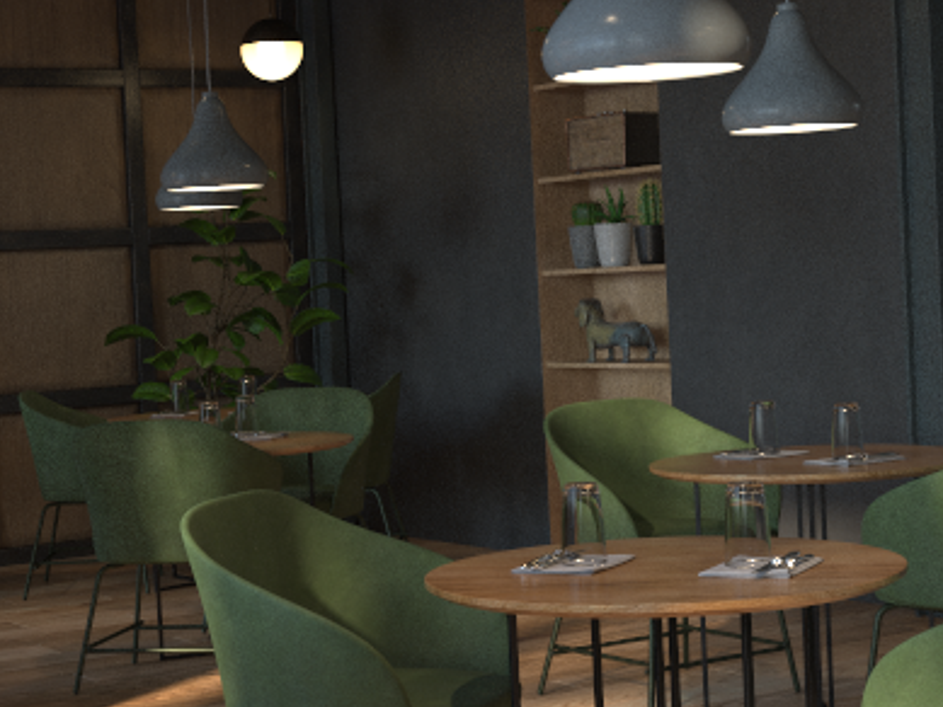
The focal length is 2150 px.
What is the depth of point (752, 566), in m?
3.538
